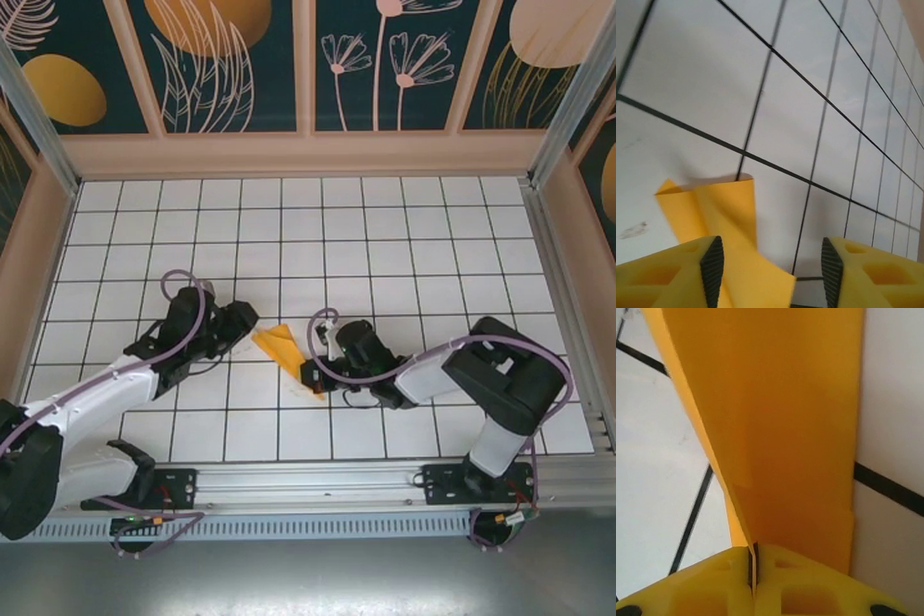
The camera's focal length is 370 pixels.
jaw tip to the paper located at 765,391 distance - 5 cm
